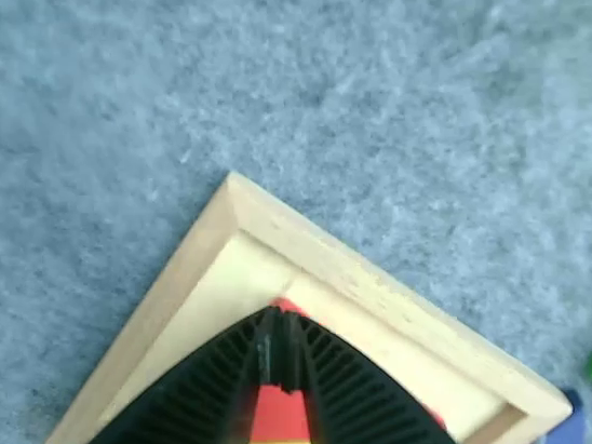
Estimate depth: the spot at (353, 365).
10 cm

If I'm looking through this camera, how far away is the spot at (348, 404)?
9 cm

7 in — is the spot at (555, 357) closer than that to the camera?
Yes

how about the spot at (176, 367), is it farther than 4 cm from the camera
Yes

